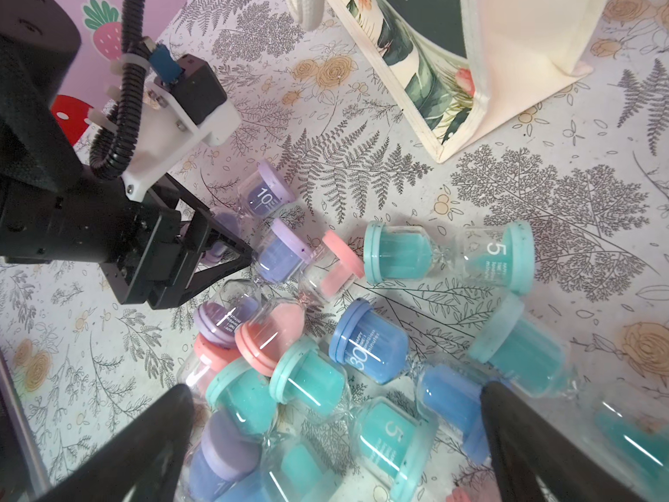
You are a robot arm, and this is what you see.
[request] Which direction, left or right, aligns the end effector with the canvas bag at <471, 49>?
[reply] right
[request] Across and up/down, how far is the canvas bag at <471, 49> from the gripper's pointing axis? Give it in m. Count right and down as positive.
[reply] 0.079, -0.102
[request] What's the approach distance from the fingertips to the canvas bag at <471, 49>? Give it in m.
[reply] 0.137
